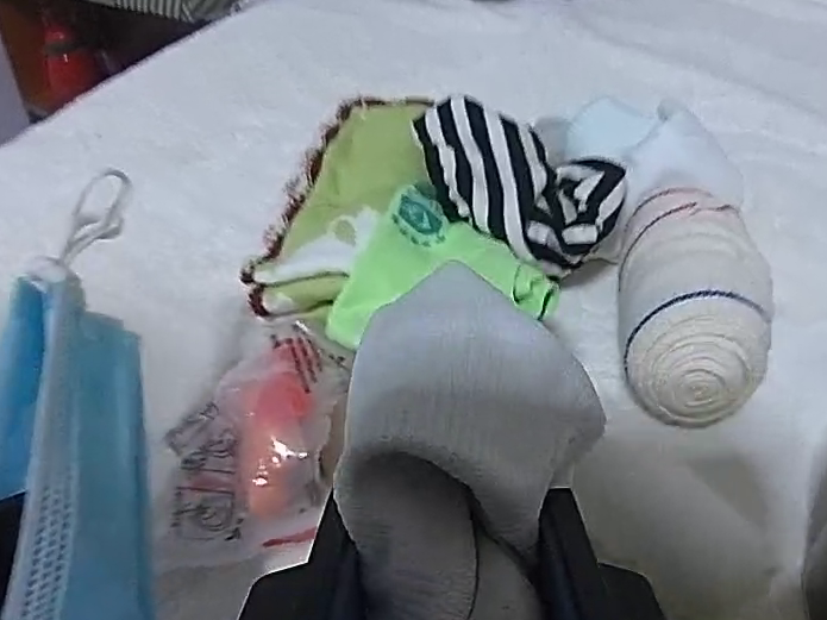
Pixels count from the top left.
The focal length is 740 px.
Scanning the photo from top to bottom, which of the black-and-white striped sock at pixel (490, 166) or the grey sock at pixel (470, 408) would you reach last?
The grey sock.
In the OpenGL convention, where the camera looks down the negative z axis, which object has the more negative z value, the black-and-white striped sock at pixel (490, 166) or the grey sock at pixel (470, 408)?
The black-and-white striped sock.
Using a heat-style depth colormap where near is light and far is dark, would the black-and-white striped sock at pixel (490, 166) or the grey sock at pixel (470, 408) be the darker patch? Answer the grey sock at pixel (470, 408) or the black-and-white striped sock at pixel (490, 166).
The black-and-white striped sock.
